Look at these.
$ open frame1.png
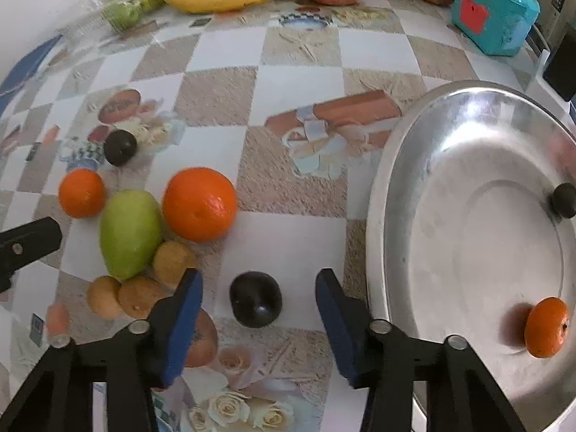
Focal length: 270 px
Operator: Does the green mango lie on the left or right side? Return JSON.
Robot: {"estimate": "left"}
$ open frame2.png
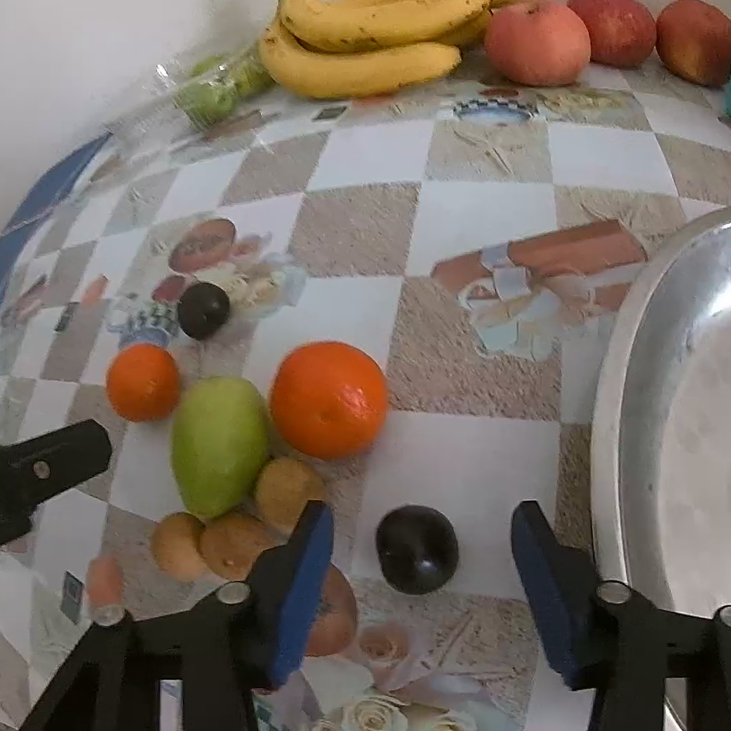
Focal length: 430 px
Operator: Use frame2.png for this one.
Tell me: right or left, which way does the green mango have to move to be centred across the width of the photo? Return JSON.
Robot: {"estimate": "right"}
